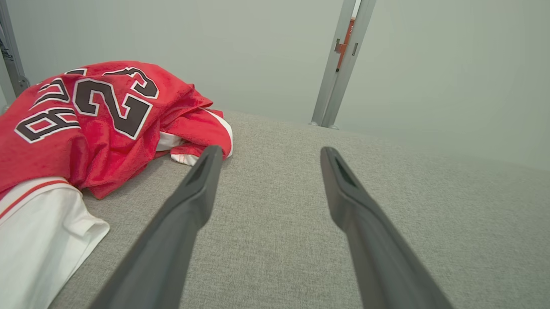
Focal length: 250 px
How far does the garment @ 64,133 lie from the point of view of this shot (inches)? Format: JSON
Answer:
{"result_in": 7.9}
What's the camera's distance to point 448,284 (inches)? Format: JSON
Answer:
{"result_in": 9.1}
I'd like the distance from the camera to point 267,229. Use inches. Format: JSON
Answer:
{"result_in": 9.7}
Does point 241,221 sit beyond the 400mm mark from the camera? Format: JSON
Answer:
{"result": false}
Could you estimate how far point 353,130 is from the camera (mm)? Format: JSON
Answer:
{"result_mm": 818}
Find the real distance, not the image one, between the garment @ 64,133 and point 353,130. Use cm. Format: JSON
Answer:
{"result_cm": 76.1}
